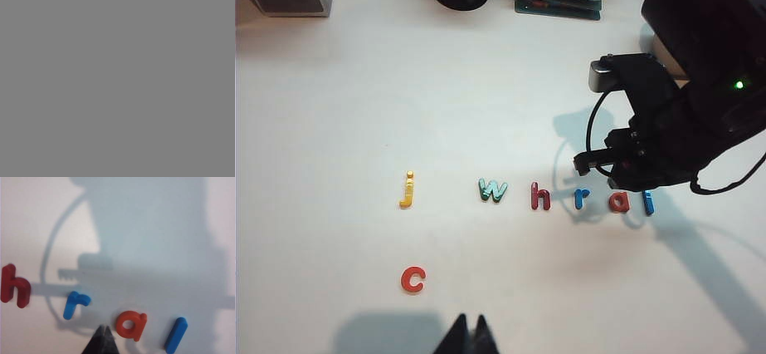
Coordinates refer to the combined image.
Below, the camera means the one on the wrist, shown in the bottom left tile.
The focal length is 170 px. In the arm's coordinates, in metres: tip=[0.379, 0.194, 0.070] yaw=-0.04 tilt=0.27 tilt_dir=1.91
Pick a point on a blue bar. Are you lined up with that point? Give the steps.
Blue bar: pixel (175, 335)
Where the gripper would land: (112, 301)
Offset right in the image ~ 0.048 m
Offset up in the image ~ -0.021 m
Image right, in the arm's axes = (cos(yaw), sin(yaw)) = (cos(-0.04), sin(-0.04)) = (0.999, -0.040)
Image up, in the arm's axes = (-sin(yaw), cos(yaw)) = (0.040, 0.999)
Move = offset right * image right + offset up * image up = 0.048 * (0.999, -0.040) + (-0.021) * (0.040, 0.999) = (0.047, -0.023) m
Goal = tip + move = (0.379, 0.194) + (0.047, -0.023) = (0.426, 0.171) m
Distance to move = sqrt(0.047**2 + (-0.023)**2) = 0.052 m
Lined up (within 0.02 m)? 0.052 >= 0.02, so no
